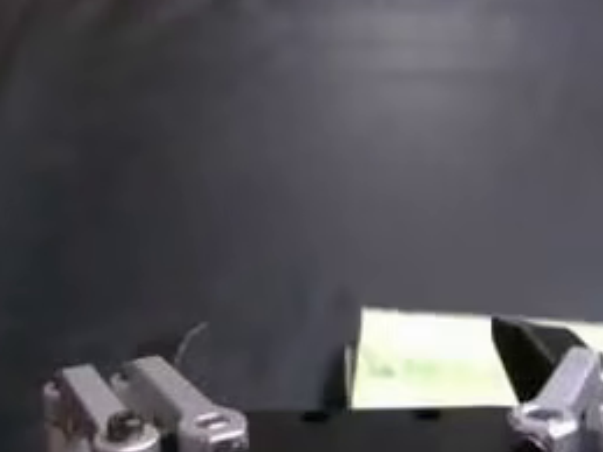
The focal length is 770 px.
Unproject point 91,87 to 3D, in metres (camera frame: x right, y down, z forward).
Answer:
(-0.119, -0.079, 0.434)

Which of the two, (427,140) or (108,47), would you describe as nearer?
(427,140)

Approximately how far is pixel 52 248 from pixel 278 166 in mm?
116

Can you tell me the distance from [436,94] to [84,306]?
0.235 meters

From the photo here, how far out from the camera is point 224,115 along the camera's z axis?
1.378 ft

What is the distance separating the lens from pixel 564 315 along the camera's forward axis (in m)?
0.327

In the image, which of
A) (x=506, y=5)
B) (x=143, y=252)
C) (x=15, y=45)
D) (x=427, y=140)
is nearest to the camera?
(x=143, y=252)

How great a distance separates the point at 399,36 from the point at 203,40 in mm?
126

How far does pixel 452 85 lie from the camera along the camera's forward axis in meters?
0.450

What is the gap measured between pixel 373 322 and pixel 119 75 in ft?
0.748

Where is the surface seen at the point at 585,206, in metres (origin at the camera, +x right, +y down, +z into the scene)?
(0.142, -0.010, 0.378)

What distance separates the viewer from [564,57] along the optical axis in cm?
48.0

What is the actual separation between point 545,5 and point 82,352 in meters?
0.400

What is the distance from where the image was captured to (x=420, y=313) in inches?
12.78

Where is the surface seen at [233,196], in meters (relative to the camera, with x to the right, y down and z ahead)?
(-0.032, -0.015, 0.372)

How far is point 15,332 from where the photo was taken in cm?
31.0

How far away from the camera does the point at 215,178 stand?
0.382 meters

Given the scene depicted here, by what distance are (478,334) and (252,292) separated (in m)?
0.095

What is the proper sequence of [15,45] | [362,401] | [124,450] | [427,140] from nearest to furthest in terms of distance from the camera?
[124,450] → [362,401] → [427,140] → [15,45]

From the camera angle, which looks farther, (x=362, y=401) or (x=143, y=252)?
(x=143, y=252)

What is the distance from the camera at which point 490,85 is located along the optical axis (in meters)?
0.452

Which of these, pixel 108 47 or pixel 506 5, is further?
pixel 506 5

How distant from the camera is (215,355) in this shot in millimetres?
304
